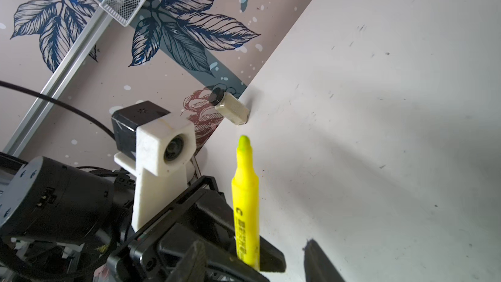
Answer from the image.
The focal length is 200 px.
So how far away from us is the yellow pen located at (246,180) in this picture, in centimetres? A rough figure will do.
10 centimetres
